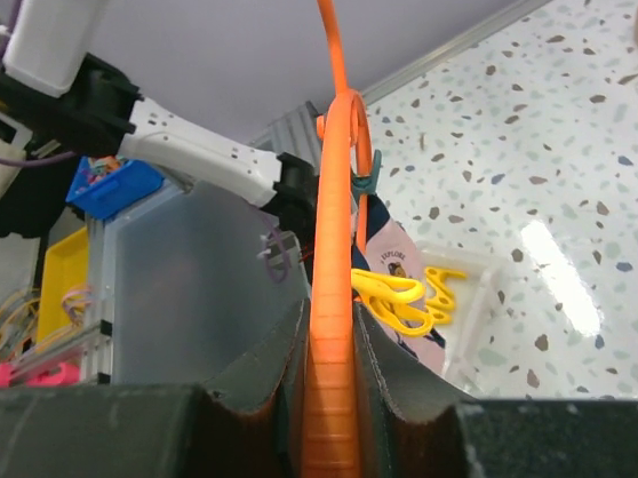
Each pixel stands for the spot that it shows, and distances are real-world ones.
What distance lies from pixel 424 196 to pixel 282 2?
0.390 meters

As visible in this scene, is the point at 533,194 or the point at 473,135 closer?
the point at 533,194

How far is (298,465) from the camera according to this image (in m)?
0.086

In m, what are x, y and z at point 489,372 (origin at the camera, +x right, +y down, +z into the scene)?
(0.203, 0.158, 0.519)

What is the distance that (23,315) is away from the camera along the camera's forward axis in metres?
1.593

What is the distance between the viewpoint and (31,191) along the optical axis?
1949 millimetres

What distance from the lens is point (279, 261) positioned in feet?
2.445

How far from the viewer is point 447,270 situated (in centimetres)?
59.1

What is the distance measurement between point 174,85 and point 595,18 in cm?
69.4

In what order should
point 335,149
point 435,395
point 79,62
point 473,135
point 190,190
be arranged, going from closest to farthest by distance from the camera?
point 435,395 < point 335,149 < point 79,62 < point 473,135 < point 190,190

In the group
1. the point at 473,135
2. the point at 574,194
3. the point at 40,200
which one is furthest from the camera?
the point at 40,200

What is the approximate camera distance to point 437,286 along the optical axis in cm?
58.3

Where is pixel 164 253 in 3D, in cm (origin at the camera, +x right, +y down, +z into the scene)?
(-30.4, 2.9, 89.5)

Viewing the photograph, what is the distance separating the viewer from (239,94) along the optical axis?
2.819 ft

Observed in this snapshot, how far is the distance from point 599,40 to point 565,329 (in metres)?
0.443

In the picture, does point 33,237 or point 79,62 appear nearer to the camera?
point 79,62

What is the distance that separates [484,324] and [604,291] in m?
0.140

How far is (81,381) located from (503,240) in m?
0.759

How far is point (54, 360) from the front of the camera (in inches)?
33.80

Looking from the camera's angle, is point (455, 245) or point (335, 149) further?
point (455, 245)

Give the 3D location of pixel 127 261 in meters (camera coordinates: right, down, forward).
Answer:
(-0.395, 0.047, 0.938)

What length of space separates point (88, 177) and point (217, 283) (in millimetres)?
465

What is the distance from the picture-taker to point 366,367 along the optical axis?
88 mm
